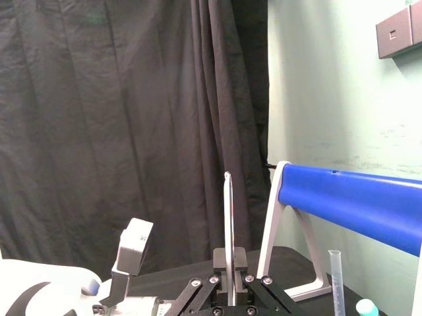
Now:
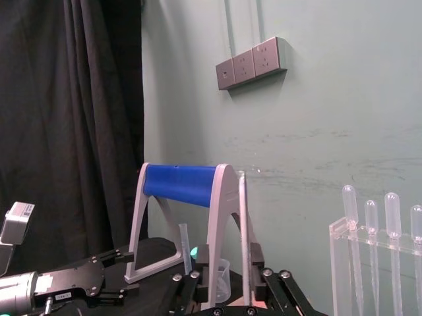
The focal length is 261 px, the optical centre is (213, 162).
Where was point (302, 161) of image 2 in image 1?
out of view
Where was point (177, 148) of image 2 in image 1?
[307, 138]
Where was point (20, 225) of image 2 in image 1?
[135, 253]
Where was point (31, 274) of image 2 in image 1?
[153, 298]
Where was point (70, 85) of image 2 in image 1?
[195, 74]
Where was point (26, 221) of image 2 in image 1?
[141, 249]
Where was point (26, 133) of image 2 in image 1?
[157, 125]
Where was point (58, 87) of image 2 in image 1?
[184, 77]
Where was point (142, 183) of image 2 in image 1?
[278, 188]
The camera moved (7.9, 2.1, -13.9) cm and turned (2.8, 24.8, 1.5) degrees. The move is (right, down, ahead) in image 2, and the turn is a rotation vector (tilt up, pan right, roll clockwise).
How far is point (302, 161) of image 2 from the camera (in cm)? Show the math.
Match in image 1: out of view, so can't triangulate
Depth ≈ 73.2 cm
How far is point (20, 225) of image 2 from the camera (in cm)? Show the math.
Match in image 1: (135, 253)
Lens distortion: small
Without the rotation = (135, 253) rotated by (-2.8, -24.8, -1.5) degrees = (-18, 300)
Disparity in y = 300 - 225 = 75 px
Pixels from centre = 300 - 162 = 138 px
Depth = (focal length * move down - pixels from centre * move ahead) / disparity = (261 * 2.1 - 138 * (-13.9)) / 75 = (548.1 - (-1918.2)) / 75 = 2466.3 / 75 = 32.9 cm
